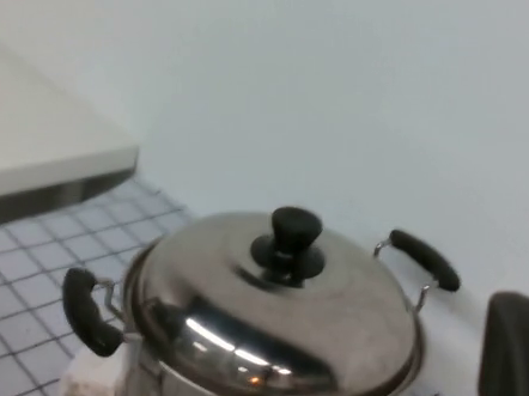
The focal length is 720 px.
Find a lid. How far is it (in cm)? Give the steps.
Pixel: (262, 306)
Opposite edges: (165, 239), (389, 393)
Size in the image = √((389 - 165)² + (393 - 239)²) = 272 px
True size ≈ 19.0 cm
Distance from the camera = focal length × true size / size in the image = 720 × 19.0 / 272 = 50.3 cm
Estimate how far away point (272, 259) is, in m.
0.511
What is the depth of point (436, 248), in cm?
66.7
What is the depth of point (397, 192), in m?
0.689
